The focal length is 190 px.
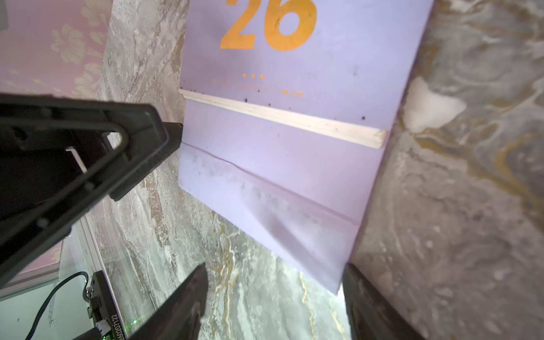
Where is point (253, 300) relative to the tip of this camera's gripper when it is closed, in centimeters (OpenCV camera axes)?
(-1.4, 3.8, 4.1)

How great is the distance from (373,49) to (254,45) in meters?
0.07

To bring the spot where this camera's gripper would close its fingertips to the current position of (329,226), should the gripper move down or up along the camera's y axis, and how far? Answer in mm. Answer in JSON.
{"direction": "up", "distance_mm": 22}

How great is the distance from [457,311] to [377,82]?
0.302 feet

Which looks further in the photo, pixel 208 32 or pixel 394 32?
pixel 208 32

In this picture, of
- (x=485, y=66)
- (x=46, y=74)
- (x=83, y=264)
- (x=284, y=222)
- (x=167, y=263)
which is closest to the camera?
(x=485, y=66)

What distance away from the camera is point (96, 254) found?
1.080 feet

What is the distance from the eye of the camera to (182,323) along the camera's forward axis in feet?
0.25

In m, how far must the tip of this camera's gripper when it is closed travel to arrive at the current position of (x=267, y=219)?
0.03

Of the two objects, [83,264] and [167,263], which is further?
[83,264]

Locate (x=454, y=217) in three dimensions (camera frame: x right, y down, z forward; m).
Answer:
(0.073, 0.019, 0.076)

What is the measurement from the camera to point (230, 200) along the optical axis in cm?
13.8

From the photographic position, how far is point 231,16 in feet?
0.41

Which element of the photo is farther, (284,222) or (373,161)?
(284,222)

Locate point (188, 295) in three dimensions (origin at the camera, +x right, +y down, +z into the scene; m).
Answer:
(-0.034, 0.049, 0.078)

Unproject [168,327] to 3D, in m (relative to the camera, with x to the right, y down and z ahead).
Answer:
(-0.036, 0.052, 0.066)

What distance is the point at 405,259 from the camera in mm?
85

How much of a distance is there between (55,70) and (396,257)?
19.10 inches

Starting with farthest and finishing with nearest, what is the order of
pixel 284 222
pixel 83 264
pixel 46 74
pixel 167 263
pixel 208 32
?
pixel 83 264 → pixel 46 74 → pixel 167 263 → pixel 208 32 → pixel 284 222

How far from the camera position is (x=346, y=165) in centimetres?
9.2

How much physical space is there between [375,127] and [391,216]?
0.04 m

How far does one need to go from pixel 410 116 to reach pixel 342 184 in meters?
0.04

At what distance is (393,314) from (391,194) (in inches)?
1.72

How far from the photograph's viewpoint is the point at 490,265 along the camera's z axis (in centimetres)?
7.1

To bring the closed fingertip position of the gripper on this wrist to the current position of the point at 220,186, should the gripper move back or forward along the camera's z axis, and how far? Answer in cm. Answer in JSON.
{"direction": "forward", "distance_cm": 4.8}

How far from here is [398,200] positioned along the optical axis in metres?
0.09

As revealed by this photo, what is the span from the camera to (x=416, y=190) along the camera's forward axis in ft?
0.27
